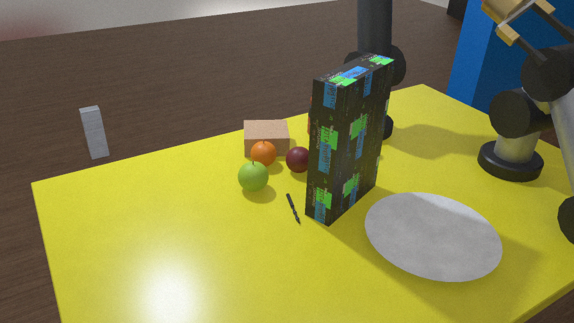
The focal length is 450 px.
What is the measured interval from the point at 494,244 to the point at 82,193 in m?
0.824

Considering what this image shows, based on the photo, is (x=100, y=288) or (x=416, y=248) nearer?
(x=100, y=288)

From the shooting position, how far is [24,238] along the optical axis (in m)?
2.069

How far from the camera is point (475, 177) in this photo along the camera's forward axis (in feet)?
3.390

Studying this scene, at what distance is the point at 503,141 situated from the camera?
102.4 cm

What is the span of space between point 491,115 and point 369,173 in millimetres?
328

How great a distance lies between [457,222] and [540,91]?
310mm

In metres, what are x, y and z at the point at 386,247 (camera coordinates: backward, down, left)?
(-0.812, 0.156, -0.180)

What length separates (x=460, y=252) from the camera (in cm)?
81.9

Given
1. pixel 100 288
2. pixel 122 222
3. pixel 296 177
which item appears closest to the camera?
pixel 100 288

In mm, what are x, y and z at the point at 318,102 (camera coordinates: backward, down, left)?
(-761, -100, -54)

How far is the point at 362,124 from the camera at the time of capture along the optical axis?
82.7cm

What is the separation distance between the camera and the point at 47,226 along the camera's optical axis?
0.854 metres

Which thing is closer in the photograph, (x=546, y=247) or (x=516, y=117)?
(x=546, y=247)

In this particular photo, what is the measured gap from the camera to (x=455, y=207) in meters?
0.917

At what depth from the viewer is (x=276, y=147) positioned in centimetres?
107.2

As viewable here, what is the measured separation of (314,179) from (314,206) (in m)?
0.060
